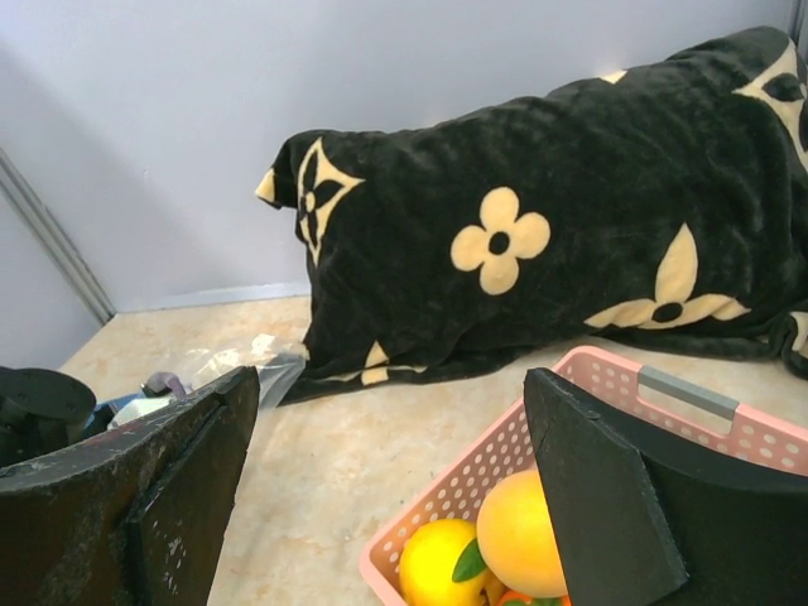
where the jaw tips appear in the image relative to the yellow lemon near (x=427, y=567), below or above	above
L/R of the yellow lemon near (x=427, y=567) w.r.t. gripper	right
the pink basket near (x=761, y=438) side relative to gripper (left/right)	right
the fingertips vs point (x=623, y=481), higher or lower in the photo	higher
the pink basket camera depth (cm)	37.5
